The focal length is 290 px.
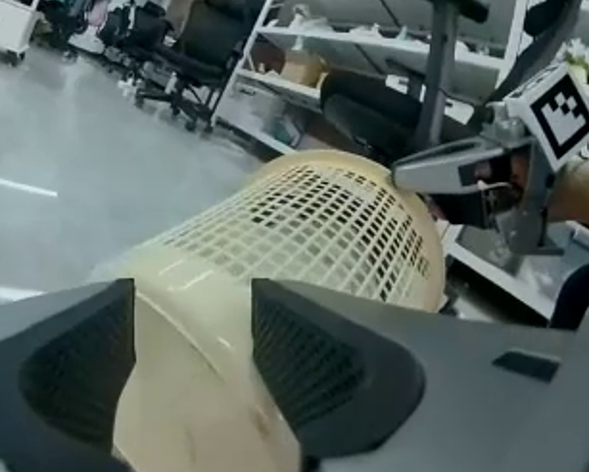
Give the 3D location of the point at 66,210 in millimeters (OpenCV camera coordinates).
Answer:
(-358, -19, 373)

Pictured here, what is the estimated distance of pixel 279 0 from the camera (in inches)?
85.18

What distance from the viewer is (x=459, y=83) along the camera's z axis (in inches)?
61.93

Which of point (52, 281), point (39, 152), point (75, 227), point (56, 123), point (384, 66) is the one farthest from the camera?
point (384, 66)

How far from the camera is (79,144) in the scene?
595mm

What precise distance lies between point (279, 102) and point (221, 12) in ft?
2.983

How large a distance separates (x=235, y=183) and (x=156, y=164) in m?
0.369

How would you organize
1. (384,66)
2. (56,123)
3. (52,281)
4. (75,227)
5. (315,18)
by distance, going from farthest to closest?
(315,18) > (384,66) > (56,123) > (75,227) > (52,281)

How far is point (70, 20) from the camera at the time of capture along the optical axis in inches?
74.65

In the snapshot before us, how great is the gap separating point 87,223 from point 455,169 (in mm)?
481

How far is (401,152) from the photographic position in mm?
733

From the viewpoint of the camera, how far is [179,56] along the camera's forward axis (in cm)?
144.9

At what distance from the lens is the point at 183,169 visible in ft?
2.990

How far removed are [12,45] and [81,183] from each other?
1120 mm

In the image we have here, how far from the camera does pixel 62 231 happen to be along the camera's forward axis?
1.094 feet

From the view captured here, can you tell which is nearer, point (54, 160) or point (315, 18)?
point (54, 160)

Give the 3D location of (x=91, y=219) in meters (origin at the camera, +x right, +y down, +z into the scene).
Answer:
(-0.323, -0.008, 0.399)

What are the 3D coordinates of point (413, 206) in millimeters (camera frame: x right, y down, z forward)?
(119, -25, 300)

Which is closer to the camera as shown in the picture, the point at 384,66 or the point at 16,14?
the point at 16,14

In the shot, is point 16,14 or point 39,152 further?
point 16,14

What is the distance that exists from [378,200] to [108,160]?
668 mm

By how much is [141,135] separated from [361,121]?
85.4 cm

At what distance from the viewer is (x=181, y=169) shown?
89.7 centimetres
